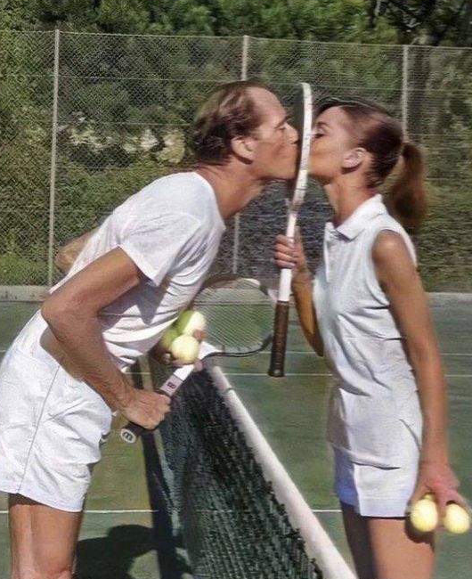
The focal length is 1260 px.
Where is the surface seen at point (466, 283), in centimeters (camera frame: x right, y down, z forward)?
(229, -6, 1255)

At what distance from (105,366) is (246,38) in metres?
9.51

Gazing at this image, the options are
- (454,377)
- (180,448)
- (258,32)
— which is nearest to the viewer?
(180,448)

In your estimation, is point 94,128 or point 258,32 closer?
point 94,128

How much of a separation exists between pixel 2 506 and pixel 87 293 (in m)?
2.87

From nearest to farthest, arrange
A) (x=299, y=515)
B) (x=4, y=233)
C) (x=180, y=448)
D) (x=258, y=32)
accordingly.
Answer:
(x=299, y=515), (x=180, y=448), (x=4, y=233), (x=258, y=32)

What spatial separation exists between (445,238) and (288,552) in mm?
10349

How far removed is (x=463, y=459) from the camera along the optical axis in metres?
6.06

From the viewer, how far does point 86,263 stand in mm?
2524

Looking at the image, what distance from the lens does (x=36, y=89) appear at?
1192cm

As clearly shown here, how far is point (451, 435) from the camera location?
21.5 feet

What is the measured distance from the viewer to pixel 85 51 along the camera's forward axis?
11685 millimetres

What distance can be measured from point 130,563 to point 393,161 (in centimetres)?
216

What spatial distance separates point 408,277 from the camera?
245 centimetres

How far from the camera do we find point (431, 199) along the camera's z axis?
12.6 m

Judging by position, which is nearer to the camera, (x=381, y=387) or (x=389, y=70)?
(x=381, y=387)

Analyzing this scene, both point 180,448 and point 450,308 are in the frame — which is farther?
point 450,308

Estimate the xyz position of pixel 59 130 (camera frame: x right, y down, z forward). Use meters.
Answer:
(-1.67, -1.50, 11.90)

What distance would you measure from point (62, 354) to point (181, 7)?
12.3m

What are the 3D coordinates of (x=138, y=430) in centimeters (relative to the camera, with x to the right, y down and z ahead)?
(-20, 29, 255)

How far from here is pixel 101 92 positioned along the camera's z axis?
39.0 feet

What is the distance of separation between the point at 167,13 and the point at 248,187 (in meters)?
12.3

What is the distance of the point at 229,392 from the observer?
372 centimetres
